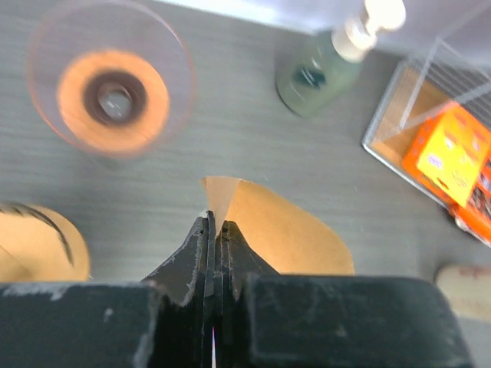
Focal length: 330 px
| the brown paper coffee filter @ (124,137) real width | 10.0 cm |
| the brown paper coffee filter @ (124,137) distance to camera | 31.0 cm |
